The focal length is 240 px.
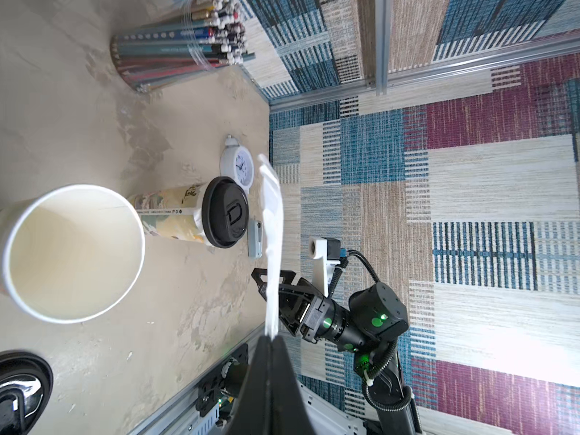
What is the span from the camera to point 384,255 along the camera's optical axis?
2.559 feet

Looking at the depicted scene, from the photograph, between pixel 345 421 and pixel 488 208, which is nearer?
pixel 345 421

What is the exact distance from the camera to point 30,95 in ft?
0.81

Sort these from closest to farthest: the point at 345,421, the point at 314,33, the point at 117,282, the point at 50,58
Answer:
the point at 117,282, the point at 50,58, the point at 345,421, the point at 314,33

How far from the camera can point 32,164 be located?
25.0 cm

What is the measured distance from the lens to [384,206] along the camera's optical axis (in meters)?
0.79

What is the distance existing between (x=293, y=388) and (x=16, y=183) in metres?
0.34

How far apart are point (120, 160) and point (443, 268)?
2.658 feet

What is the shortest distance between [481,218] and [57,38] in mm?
929

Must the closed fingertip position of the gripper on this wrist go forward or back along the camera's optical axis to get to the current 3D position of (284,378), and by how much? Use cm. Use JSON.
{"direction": "back", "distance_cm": 2.5}

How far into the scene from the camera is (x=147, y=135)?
0.39m

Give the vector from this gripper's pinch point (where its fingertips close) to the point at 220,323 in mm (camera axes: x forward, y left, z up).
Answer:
(475, 159, -186)

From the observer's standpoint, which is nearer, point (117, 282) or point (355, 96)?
point (117, 282)

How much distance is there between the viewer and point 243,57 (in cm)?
33.1

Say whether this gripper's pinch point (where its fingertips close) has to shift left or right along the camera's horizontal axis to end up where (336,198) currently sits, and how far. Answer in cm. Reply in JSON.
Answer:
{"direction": "right", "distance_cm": 16.0}

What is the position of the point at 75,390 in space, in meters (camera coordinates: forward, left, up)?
(0.288, 0.266, -0.201)

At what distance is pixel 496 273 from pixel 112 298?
2.782 ft

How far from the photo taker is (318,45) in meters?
0.65

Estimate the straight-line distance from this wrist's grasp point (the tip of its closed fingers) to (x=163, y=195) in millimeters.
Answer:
289

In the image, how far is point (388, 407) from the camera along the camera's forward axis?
389 millimetres

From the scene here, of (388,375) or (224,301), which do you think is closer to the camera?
(388,375)

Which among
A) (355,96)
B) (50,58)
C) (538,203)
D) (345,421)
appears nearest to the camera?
(50,58)

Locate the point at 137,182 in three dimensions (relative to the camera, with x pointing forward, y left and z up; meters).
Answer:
(0.368, 0.242, 0.051)

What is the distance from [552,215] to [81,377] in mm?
1001

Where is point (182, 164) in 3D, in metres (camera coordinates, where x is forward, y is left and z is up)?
(0.460, 0.211, 0.097)

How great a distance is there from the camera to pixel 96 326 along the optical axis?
312mm

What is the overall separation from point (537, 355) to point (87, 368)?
3.108ft
